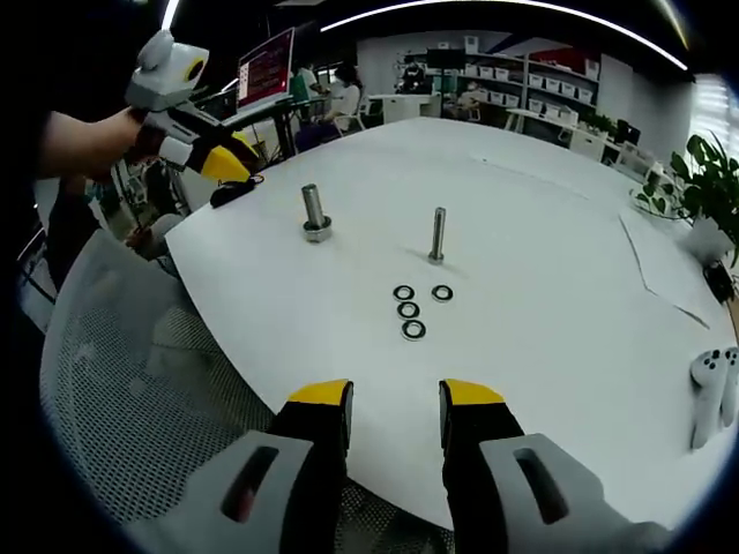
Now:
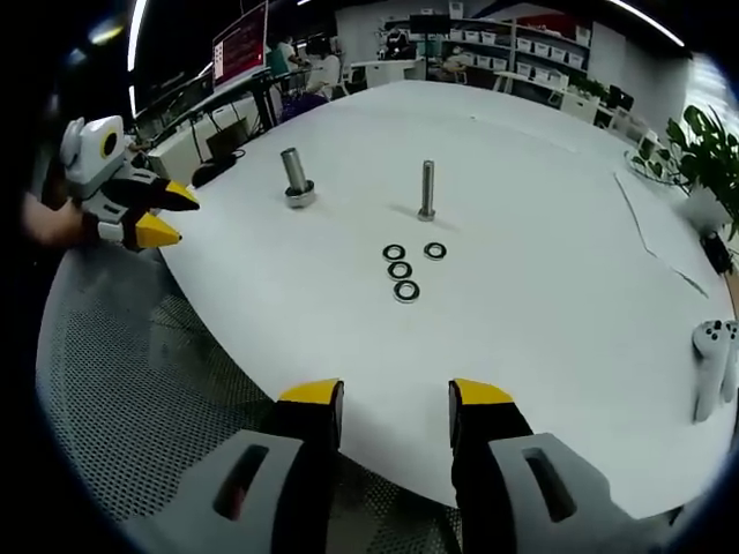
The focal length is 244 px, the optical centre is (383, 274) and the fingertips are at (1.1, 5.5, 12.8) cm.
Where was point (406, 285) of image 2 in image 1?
[413, 324]
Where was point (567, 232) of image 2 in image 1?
[568, 275]
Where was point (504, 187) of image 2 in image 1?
[510, 232]
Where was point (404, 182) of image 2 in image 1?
[415, 226]
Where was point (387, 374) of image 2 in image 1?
[392, 403]
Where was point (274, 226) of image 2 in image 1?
[290, 258]
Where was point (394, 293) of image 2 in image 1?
[401, 331]
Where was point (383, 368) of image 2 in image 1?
[389, 398]
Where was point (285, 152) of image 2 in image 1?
[306, 188]
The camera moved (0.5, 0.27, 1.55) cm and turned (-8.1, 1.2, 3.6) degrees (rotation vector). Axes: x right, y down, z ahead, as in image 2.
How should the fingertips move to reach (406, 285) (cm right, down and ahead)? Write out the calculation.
Same point in image 1: (413, 324)
Lens distortion: small
Corrected for the turn = (413, 324) rotated by (8.1, -1.2, -3.6) degrees = (409, 287)
Parallax in x = 409 - 406 = 3 px, too small to triangulate
Estimated depth ~ 18.5 cm
Right of the camera = (x - centre x) * depth / focal length = (406 - 383) * 18.5 / 244 = 1.7 cm
Down from the camera = (y - centre y) * depth / focal length = (285 - 274) * 18.5 / 244 = 0.8 cm
From the fingertips = (right, down, depth) - fingertips = (1.7, 0.8, 18.5) - (1.1, 5.5, 12.8) = (0.6, -4.7, 5.7) cm
Between the fingers? no
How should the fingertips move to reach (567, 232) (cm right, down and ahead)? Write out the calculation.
Same point in image 1: (568, 275)
Lens distortion: too large to triangulate
Estimated depth ~ 20.7 cm
Right of the camera ~ 19.9 cm
Down from the camera ~ -4.5 cm
From the fingertips = (right, down, depth) - fingertips = (19.9, -4.5, 20.7) - (1.1, 5.5, 12.8) = (18.8, -10.0, 7.9) cm
Between the fingers? no
